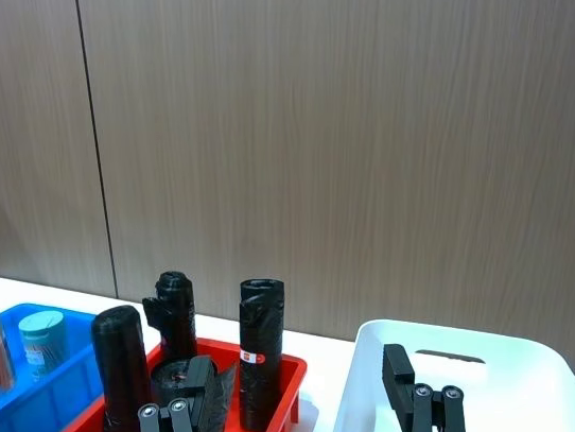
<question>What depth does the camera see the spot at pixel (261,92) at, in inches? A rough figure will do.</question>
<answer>22 in, roughly.</answer>
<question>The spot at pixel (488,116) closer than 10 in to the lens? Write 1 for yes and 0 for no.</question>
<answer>0</answer>
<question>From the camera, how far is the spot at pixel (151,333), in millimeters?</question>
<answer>Its depth is about 645 mm.</answer>
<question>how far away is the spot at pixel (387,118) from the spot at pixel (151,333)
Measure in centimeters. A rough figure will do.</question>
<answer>Just about 47 cm.</answer>
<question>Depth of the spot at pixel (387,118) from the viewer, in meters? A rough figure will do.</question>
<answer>Looks like 0.52 m.</answer>
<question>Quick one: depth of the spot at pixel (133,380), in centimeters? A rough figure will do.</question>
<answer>36 cm from the camera.</answer>
